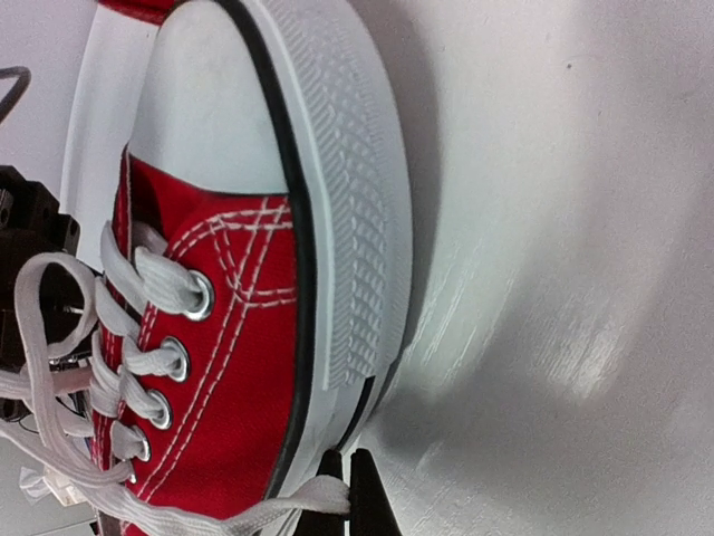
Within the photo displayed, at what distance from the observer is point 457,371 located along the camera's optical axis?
0.082 metres

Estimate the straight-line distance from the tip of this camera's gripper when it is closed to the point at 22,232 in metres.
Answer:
0.137

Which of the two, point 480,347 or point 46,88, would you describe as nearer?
point 480,347

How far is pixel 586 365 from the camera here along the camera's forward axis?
0.063 metres

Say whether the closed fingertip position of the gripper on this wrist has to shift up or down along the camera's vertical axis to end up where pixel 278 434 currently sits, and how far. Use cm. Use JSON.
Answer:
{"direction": "up", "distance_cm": 1.7}

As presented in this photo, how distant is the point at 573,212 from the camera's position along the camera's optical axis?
0.064 metres

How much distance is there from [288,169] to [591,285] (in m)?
0.059

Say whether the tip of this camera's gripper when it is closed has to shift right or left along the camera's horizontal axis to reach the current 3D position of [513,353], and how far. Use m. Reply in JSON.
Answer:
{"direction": "right", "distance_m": 0.032}

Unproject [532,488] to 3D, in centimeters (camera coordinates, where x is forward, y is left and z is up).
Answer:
(7.0, -4.1, -4.9)

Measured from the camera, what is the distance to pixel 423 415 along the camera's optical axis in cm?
8.8

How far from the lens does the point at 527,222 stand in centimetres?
7.0

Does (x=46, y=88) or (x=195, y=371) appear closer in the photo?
(x=195, y=371)

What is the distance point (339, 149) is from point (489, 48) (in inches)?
1.70

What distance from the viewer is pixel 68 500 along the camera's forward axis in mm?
580

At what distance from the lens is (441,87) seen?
0.079 m

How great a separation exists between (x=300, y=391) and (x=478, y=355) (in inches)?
1.50

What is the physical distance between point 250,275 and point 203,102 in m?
0.034

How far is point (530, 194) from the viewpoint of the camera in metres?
0.069

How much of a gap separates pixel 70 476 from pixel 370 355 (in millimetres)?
94

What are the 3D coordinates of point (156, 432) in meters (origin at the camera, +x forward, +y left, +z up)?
(0.078, 0.045, -0.039)

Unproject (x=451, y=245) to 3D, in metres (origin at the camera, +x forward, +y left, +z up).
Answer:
(0.081, -0.022, 0.005)

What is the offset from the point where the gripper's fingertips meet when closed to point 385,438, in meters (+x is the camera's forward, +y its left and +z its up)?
(0.002, -0.008, 0.006)

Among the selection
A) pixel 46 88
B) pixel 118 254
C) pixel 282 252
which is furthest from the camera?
pixel 46 88

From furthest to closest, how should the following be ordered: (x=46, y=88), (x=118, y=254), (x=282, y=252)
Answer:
(x=46, y=88)
(x=118, y=254)
(x=282, y=252)

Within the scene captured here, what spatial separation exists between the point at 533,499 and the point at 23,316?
14.6cm

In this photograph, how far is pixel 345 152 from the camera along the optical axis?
0.063 meters
